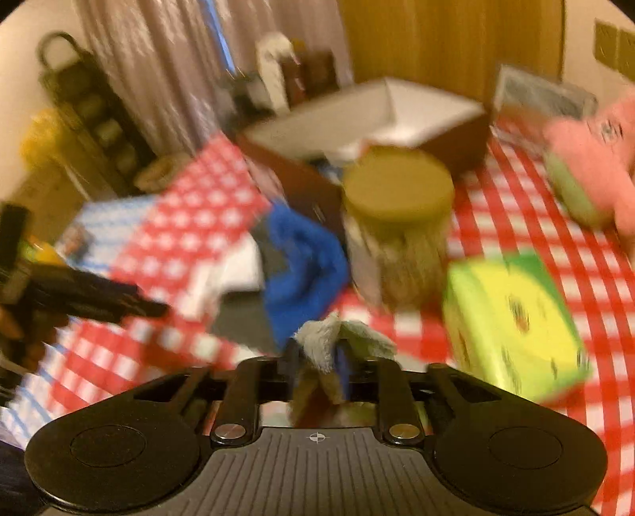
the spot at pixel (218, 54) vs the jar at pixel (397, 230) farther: The spot at pixel (218, 54).
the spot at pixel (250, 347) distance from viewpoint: 12.1 in.
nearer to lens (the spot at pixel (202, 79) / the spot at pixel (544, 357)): The spot at pixel (544, 357).
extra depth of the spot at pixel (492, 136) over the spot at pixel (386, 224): 10.8 in.
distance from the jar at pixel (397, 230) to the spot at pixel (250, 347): 7.7 in.
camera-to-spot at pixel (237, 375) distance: 3.2 in.
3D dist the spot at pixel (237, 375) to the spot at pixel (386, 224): 6.4 in.
